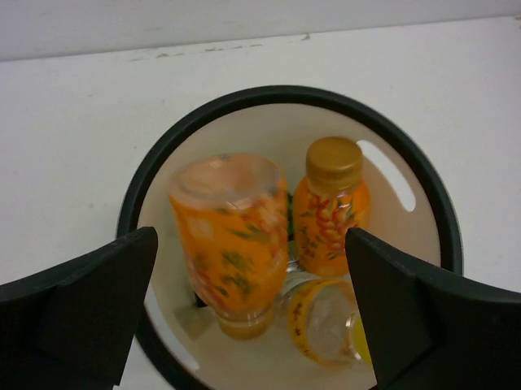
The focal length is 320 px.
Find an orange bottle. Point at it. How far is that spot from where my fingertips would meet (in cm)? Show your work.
Where the fingertips would meet: pixel (250, 234), depth: about 14.9 cm
Orange bottle: pixel (331, 199), depth: about 22.5 cm
Ahead = object depth - fingertip depth = 22.5 - 14.9 = 7.6 cm
Right of the fingertips: about 5.5 cm
Down from the fingertips: about -1.6 cm
Distance = sqrt(ahead^2 + right^2 + down^2) = sqrt(7.6^2 + 5.5^2 + (-1.6)^2) = 9.5 cm
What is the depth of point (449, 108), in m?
0.494
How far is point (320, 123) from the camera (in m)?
0.219
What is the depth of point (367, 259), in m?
0.120
